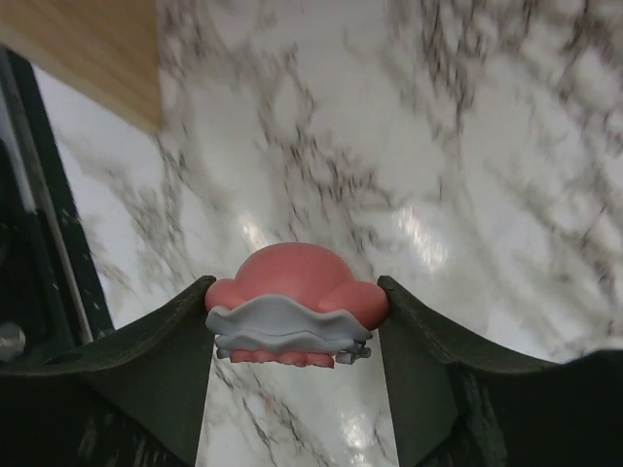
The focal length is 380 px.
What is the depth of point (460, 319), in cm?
22.8
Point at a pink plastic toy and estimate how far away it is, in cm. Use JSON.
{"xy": [295, 306], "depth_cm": 10.3}
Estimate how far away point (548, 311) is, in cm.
21.7
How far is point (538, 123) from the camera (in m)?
0.236
